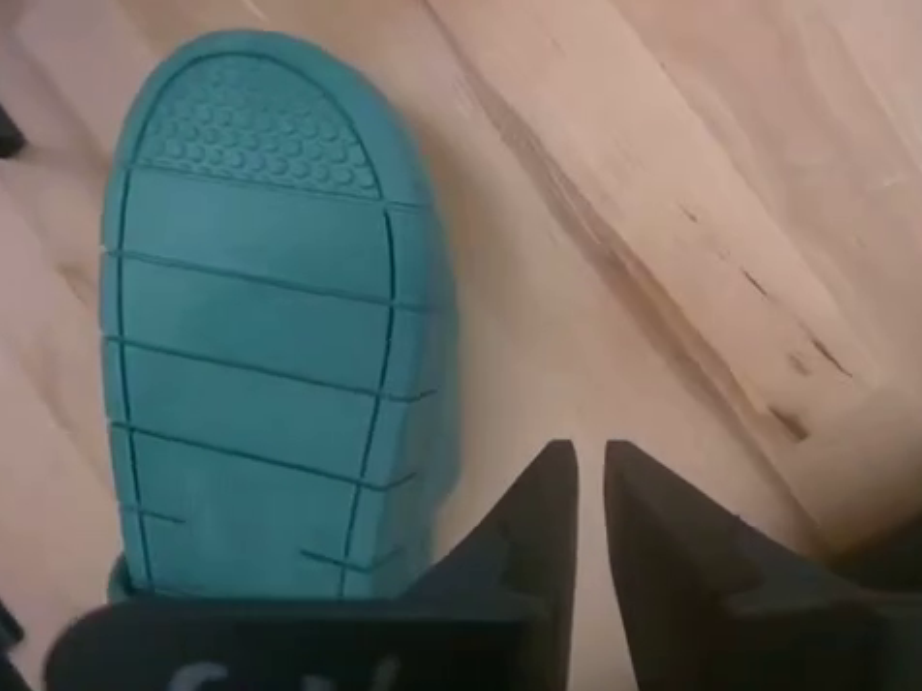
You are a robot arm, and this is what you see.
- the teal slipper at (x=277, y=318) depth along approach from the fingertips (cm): 7.1
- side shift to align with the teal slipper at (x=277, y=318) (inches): left 3.3
